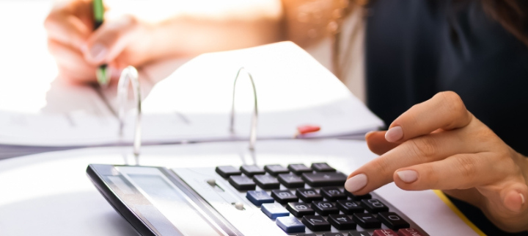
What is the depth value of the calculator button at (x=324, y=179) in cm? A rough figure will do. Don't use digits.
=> Fifty centimetres.
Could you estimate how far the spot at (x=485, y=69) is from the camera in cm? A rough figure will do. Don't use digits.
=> Seventy-one centimetres.
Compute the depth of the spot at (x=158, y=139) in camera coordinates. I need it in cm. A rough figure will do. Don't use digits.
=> Fifty-eight centimetres.
